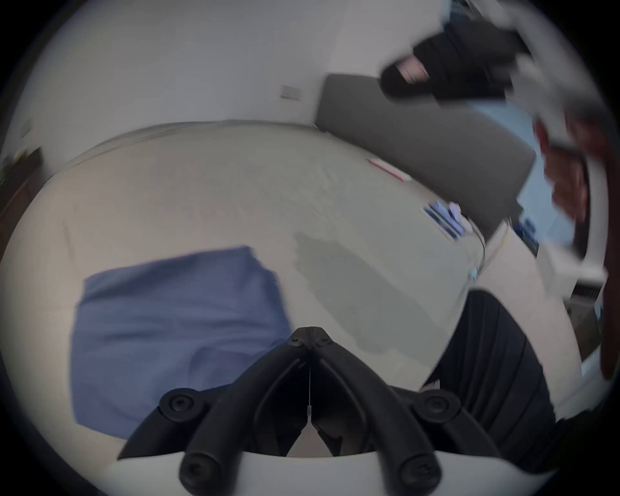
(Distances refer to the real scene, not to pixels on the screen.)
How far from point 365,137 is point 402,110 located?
0.304m

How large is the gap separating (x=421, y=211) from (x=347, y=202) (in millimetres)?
300

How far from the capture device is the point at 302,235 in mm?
298

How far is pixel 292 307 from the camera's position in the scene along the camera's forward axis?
0.203 metres

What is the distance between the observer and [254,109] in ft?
3.394

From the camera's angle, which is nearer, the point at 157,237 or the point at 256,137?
the point at 157,237

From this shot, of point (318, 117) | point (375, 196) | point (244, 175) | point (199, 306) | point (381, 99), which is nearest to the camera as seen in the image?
point (199, 306)

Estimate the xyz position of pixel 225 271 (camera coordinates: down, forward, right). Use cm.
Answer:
(2.7, 20.5, -10.2)

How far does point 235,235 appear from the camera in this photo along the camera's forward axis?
0.858 ft

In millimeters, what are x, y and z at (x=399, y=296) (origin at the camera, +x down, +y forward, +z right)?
(73, 253, 136)

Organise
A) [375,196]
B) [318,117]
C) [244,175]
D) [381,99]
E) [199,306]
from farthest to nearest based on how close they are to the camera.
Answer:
[318,117] > [381,99] > [375,196] > [244,175] > [199,306]

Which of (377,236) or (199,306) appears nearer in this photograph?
(199,306)

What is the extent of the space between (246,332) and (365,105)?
4.282 ft

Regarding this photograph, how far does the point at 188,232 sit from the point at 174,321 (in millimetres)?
144

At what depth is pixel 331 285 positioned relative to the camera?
0.790 ft

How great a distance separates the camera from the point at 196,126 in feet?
2.487

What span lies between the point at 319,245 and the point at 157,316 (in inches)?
9.57

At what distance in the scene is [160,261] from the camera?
7.33 inches

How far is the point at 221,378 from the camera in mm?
126

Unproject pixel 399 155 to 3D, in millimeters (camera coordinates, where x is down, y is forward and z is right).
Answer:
(-523, 863, 501)

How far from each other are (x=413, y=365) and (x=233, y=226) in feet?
1.058

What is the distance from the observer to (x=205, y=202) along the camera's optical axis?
11.81 inches

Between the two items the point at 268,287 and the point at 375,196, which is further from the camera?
the point at 375,196
